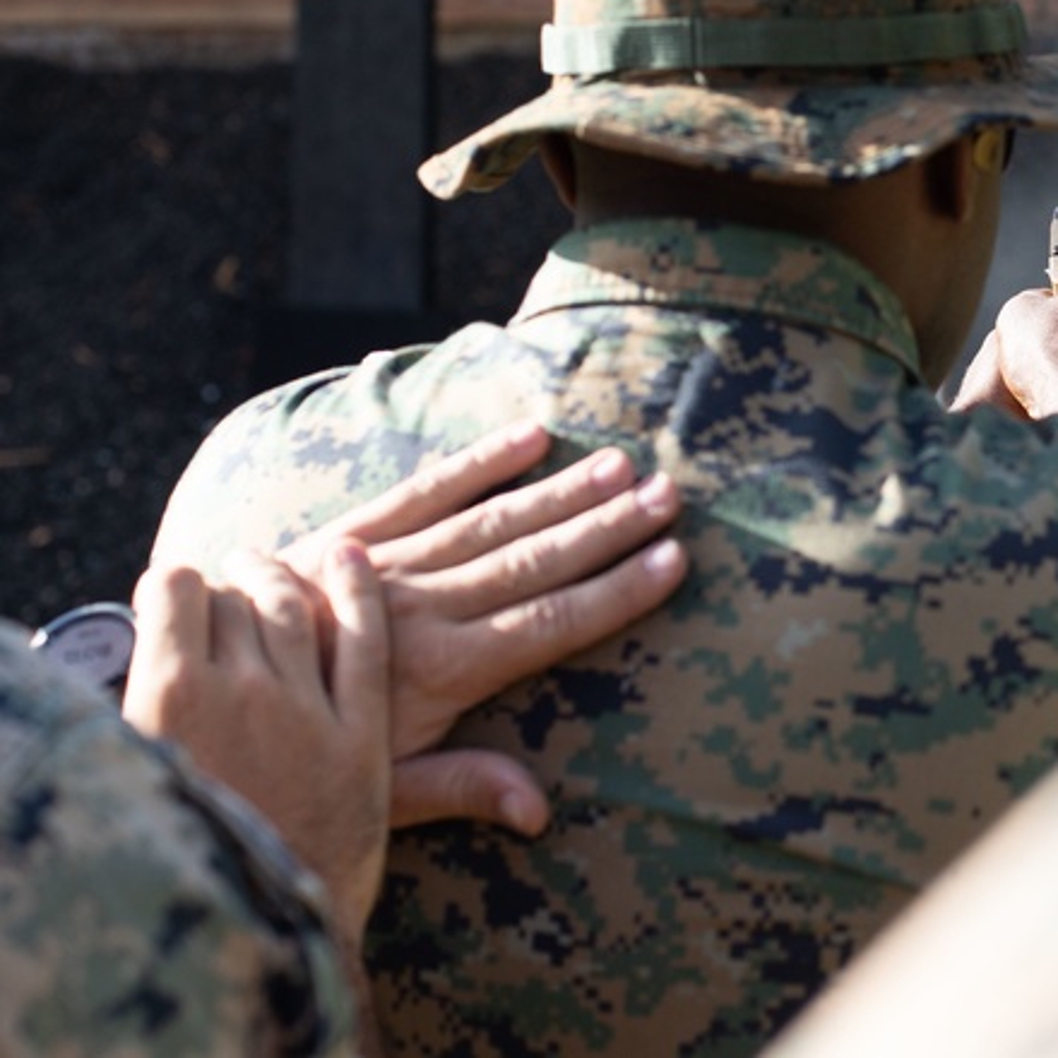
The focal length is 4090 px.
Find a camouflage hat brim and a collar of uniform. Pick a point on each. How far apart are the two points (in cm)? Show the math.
Camouflage hat brim: pixel (816, 116), depth: about 170.5 cm
Collar of uniform: pixel (722, 280), depth: about 166.8 cm
Offset in the image plane: about 7.8 cm
Depth offset = 170.5 - 166.8 = 3.7 cm
Distance = sqrt(offset in the image plane^2 + depth offset^2) = sqrt(7.8^2 + 3.7^2) = 8.6 cm
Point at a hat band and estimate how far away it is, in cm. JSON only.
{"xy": [780, 39], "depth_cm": 173.0}
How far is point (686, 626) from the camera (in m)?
1.591
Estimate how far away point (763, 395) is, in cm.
164.0
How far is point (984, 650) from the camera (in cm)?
158.5
